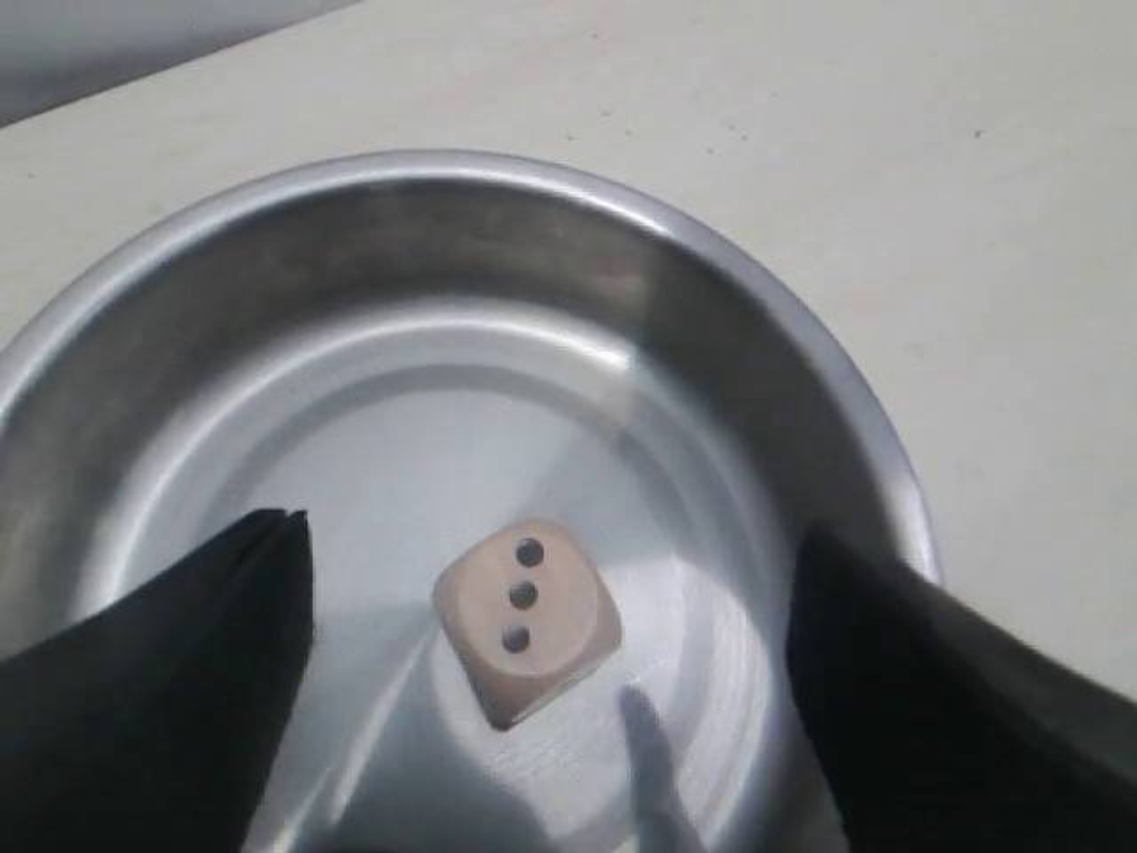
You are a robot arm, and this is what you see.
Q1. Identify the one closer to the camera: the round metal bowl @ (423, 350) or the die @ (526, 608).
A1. die

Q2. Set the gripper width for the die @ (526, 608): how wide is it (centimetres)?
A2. 3.0

